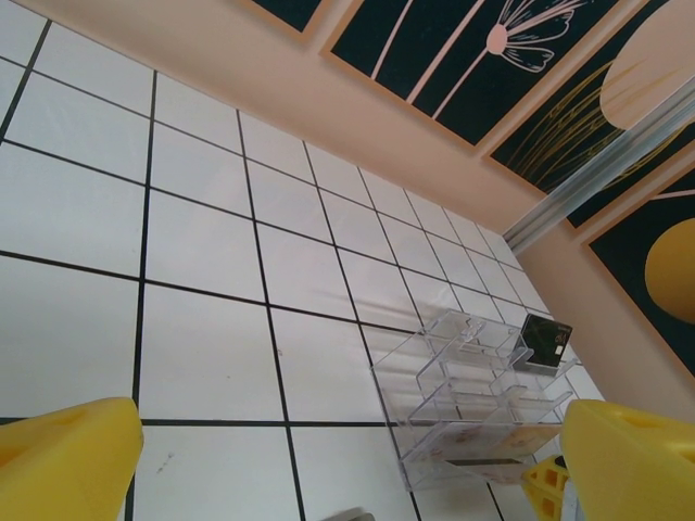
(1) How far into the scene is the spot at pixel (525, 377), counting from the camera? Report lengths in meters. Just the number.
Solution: 0.447
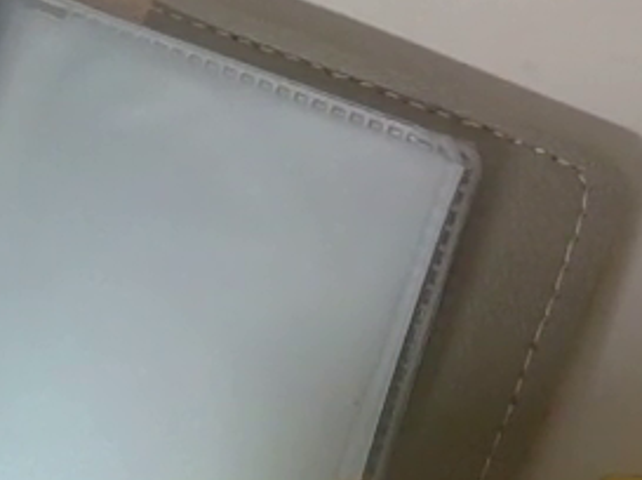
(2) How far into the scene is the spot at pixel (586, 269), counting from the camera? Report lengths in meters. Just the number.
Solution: 0.095
